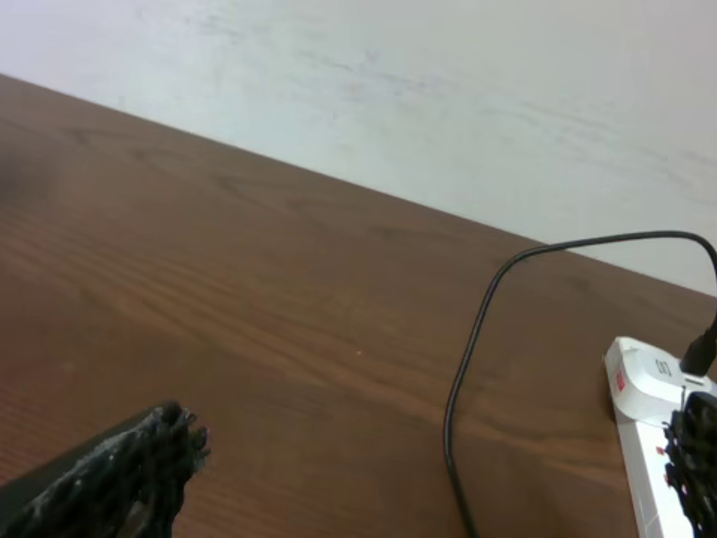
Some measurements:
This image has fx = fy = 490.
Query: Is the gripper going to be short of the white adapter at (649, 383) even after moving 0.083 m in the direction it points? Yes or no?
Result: yes
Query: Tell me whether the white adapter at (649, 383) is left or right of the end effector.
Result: Right, that's it.
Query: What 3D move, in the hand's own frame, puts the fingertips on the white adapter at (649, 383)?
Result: Move the gripper 0.150 m to the right, 0.136 m down and 0.193 m forward.
